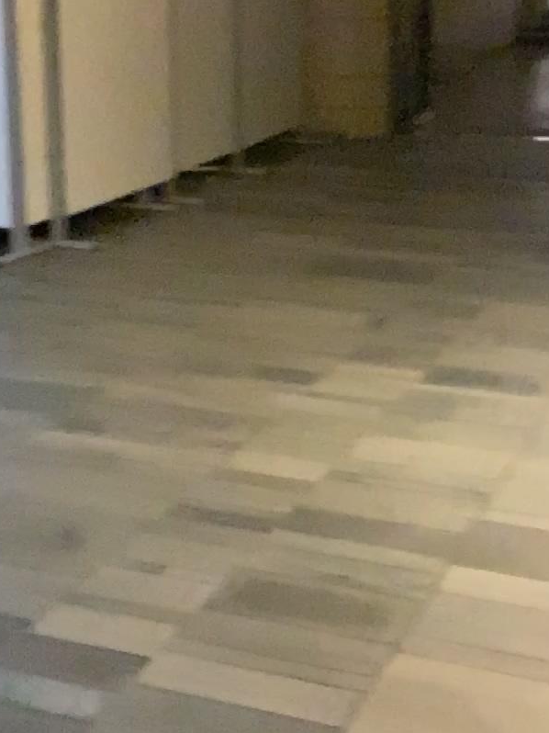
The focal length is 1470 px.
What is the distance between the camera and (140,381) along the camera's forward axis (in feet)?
15.7

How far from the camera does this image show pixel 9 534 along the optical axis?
3.65 meters

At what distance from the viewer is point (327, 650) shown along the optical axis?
3108 mm

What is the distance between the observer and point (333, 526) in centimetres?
371

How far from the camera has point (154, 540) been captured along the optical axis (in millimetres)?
3620
